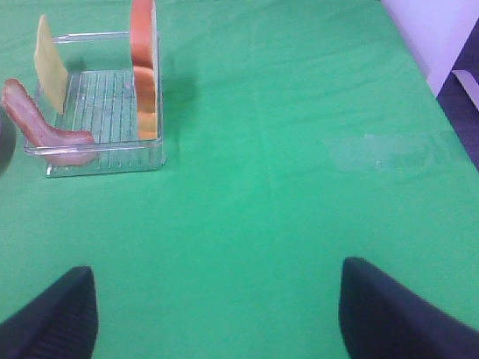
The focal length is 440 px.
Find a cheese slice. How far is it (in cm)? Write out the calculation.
Location: (52, 72)
Opposite edges: (37, 29), (63, 107)
Size in the image = √((63 - 37)² + (107 - 29)²) = 82 px
Actual size ≈ 9.0 cm
Distance from the camera = focal length × actual size / size in the image = 440 × 9.0 / 82 = 48.3 cm
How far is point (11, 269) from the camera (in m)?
0.39
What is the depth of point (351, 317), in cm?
11.2
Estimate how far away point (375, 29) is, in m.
0.63
